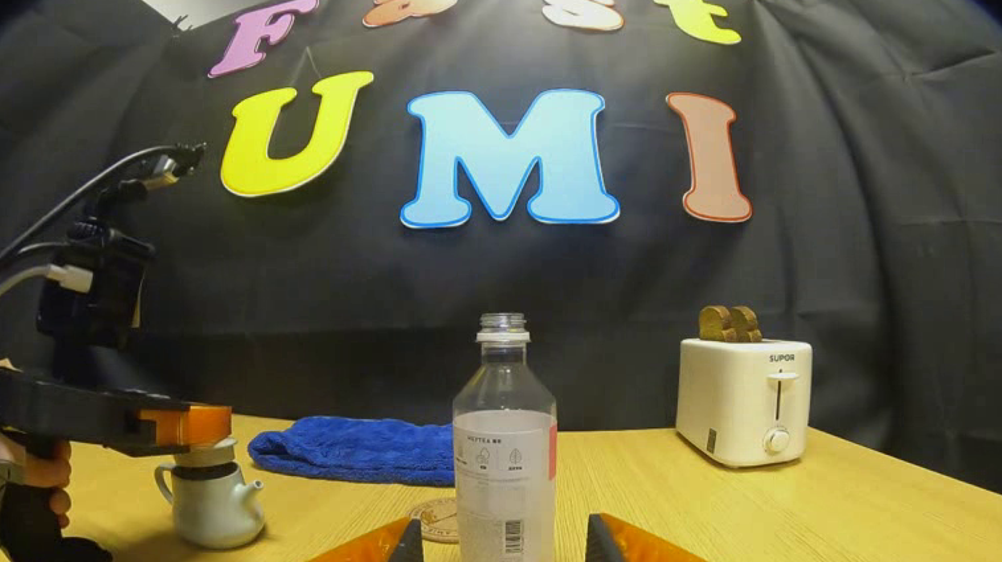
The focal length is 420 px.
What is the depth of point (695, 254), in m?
0.640
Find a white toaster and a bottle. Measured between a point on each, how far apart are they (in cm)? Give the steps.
White toaster: at (743, 389), depth ≈ 40.9 cm
Bottle: at (502, 406), depth ≈ 21.0 cm
Difference across the image ≈ 26.2 cm
Depth difference = 40.9 − 21.0 = 19.9 cm
Total distance = √(difference across the image² + depth difference²) = √(26.2² + 19.9²) = 32.9 cm
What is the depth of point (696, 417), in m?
0.525
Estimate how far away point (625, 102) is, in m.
0.636
